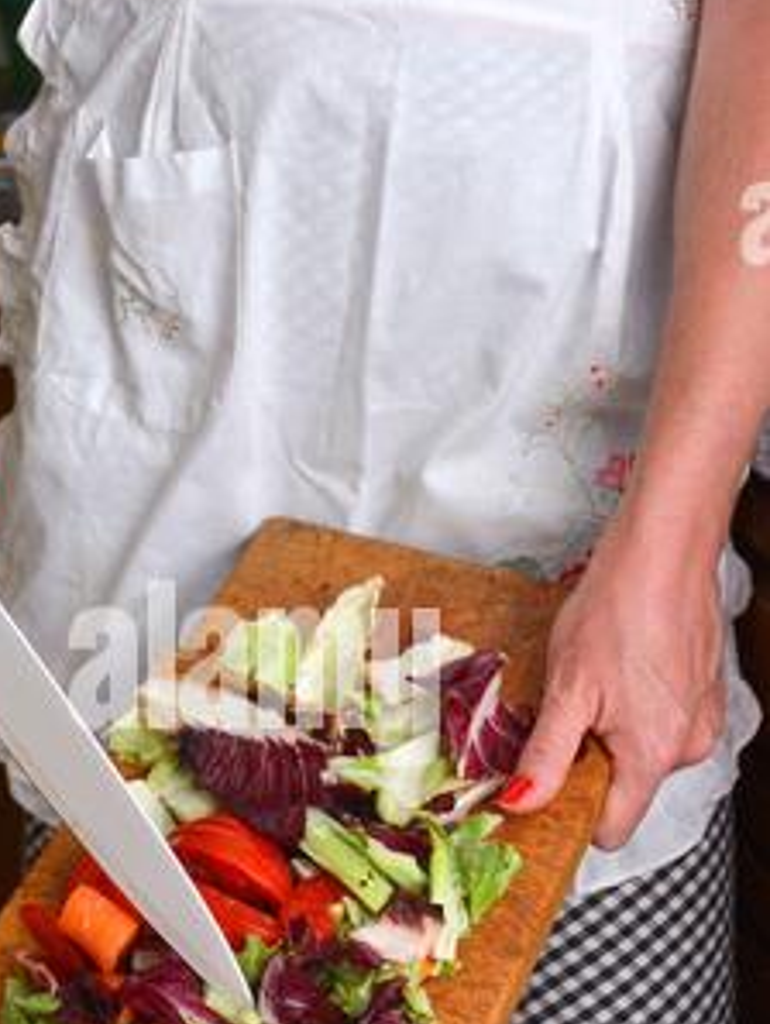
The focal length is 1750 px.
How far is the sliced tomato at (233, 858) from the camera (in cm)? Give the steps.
Edges: (175, 833), (292, 886)
True span ≈ 6.4 cm
Span in the image = √((292 − 175)² + (886 − 833)²) = 128 px
Distance = focal length × true span / span in the image = 1750 × 6.4 / 128 = 87.5 cm
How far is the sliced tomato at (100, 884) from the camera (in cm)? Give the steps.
Edges: (68, 886), (140, 914)
True span ≈ 3.9 cm
Span in the image = √((140 − 68)² + (914 − 886)²) = 77 px
Distance = focal length × true span / span in the image = 1750 × 3.9 / 77 = 88.6 cm
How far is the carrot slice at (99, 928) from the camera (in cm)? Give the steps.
Edges: (69, 893), (129, 952)
True span ≈ 4.0 cm
Span in the image = √((129 − 69)² + (952 − 893)²) = 84 px
Distance = focal length × true span / span in the image = 1750 × 4.0 / 84 = 83.3 cm
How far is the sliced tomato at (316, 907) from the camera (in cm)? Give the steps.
Edges: (312, 874), (312, 939)
True span ≈ 3.2 cm
Span in the image = 939 − 874 = 65 px
Distance = focal length × true span / span in the image = 1750 × 3.2 / 65 = 86.2 cm
